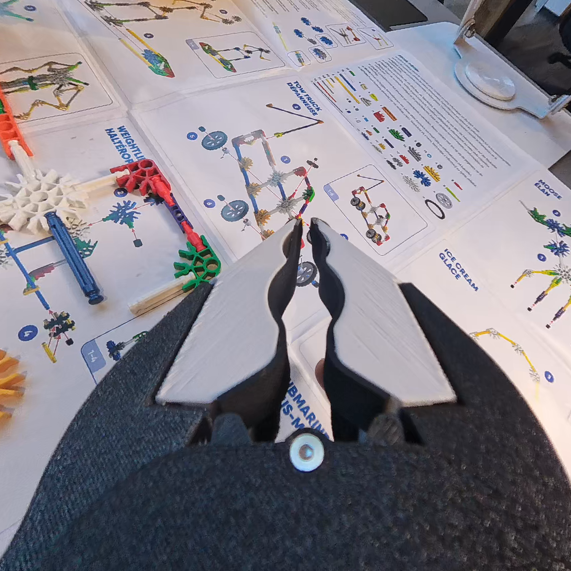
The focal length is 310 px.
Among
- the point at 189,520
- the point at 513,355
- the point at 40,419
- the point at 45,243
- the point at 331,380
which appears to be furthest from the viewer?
the point at 513,355

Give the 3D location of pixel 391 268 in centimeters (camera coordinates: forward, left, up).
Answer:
(19.5, -7.1, 1.2)

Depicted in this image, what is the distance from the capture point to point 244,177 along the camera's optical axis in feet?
0.66

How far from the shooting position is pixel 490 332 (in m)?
0.19

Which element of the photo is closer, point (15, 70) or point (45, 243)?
point (45, 243)

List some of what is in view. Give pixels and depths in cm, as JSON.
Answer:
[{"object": "white snowflake connector", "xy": [38, 199], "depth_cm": 16.8}, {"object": "green connector", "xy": [198, 264], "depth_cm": 17.4}, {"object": "red connector", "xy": [141, 175], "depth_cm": 18.4}]

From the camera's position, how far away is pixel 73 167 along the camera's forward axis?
18.2 cm

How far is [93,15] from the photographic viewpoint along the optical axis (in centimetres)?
23.0

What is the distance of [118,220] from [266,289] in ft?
0.41

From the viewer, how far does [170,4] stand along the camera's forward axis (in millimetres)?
255

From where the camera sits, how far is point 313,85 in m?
0.25

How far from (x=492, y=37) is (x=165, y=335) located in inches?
86.78

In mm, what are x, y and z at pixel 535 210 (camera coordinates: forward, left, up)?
(238, -213, 64)

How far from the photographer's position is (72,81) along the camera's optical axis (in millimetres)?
203

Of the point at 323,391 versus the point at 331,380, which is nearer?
the point at 331,380

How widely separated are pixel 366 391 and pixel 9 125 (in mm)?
235

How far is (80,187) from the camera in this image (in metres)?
0.17

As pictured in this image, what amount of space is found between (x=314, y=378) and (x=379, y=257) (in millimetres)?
89
